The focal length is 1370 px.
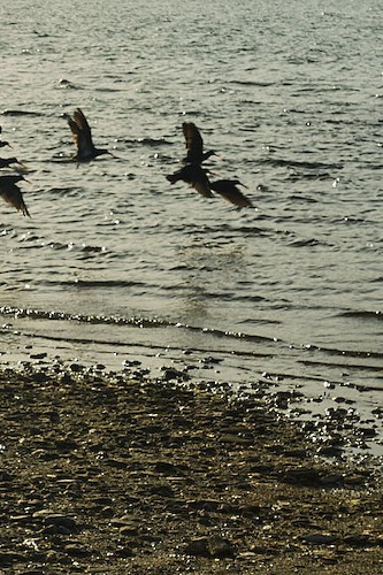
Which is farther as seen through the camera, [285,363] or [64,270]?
[64,270]

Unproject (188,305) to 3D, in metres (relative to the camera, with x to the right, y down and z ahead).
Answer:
(-0.05, 0.25, 19.92)

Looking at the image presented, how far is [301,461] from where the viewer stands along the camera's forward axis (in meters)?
12.8

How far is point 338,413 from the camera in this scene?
14556 mm

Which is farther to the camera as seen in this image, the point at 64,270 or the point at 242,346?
the point at 64,270

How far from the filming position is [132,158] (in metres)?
37.2

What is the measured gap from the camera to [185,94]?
59.5 metres

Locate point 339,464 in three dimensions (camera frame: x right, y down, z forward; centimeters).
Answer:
(135, 160, 1286)

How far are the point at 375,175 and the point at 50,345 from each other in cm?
1752

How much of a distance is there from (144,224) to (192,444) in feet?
44.7

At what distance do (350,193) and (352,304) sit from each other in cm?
1091

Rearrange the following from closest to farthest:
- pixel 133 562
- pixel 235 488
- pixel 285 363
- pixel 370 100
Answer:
pixel 133 562
pixel 235 488
pixel 285 363
pixel 370 100

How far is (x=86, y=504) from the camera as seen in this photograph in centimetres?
1118

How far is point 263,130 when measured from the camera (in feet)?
146

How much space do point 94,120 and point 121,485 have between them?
3808cm

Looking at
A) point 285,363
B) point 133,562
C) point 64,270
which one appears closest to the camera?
point 133,562

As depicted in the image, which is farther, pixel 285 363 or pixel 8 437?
pixel 285 363

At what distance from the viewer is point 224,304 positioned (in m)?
19.9

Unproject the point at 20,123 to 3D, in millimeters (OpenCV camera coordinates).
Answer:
(-6125, -5851, 48443)

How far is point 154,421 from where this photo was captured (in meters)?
13.9

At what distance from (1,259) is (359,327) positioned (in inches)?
285

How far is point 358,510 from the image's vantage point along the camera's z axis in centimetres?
1156

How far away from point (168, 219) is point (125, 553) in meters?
17.3
